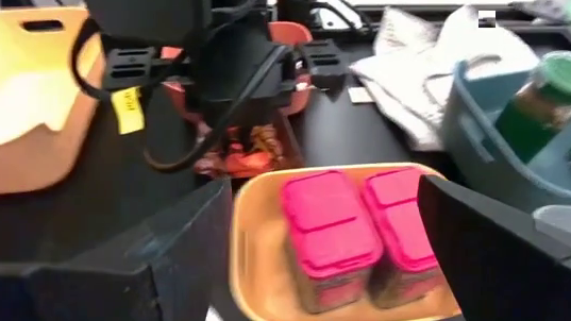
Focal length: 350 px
What's the forward offset of the pink lid at x=332, y=231 from the fingertips along the tool axis?
a) 127 mm b) 43 mm c) 74 mm
Answer:
c)
How far are you from the orange bin at x=262, y=282? Measure from the fingertips.
a) 180 mm b) 316 mm c) 103 mm d) 59 mm
Answer:
a)
Aligning with the pink lid at x=332, y=231. Lateral correction? Vertical correction?
a) 13 mm right and 69 mm up b) 13 mm right and 69 mm down
Answer:
b)
